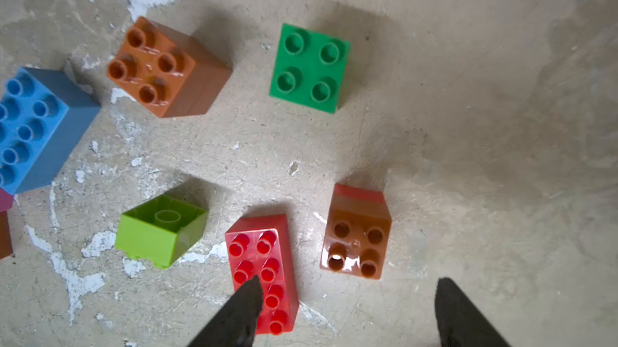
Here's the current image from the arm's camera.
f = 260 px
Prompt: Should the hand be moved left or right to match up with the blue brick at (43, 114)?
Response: left

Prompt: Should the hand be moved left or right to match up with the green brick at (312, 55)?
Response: left

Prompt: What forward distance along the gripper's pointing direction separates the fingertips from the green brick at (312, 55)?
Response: 2.4in

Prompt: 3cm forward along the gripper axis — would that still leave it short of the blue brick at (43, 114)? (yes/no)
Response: yes

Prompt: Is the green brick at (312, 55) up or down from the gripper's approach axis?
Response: up

